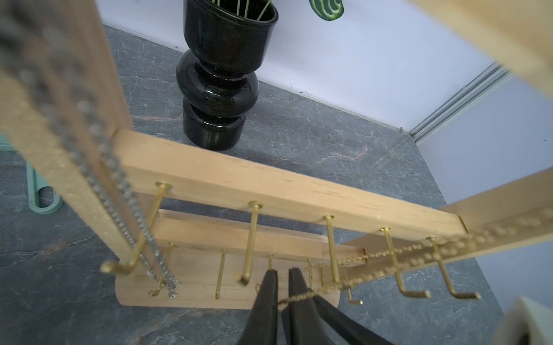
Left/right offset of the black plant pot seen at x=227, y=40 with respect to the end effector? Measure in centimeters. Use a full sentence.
Laterally, the black plant pot seen at x=227, y=40 lies away from the gripper tips by 4.8 centimeters to the left.
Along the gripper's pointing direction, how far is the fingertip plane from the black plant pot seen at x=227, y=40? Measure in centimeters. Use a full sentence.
In the gripper's forward direction, the gap from the tips to the black plant pot seen at x=227, y=40 measures 15.1 centimeters.
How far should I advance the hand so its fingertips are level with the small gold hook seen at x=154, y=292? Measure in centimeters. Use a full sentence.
The remaining forward travel before the fingers are even with the small gold hook seen at x=154, y=292 is 5.3 centimeters.
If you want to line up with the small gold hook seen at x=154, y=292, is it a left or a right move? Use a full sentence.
To center on the small gold hook seen at x=154, y=292, the arm must translate left.
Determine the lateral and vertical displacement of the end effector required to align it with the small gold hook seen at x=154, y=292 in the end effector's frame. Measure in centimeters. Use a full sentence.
The alignment correction needed for the small gold hook seen at x=154, y=292 in the gripper frame is 11.9 centimeters to the left and 9.3 centimeters down.
